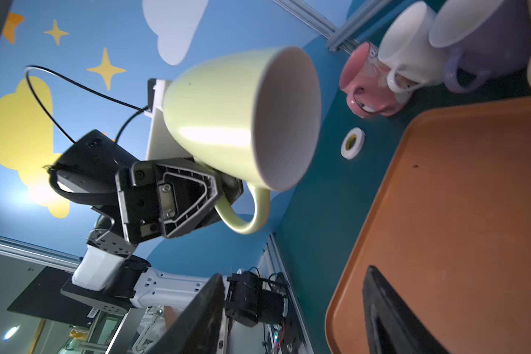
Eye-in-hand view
[request] To move the orange tray seen at (466, 236) away from the middle of the image, do I slide it right or left?
[reply] right
[request] If this photo were mirrored horizontally, on which side of the mug seen at (486, 34) would the gripper appear, right or left?
[reply] right
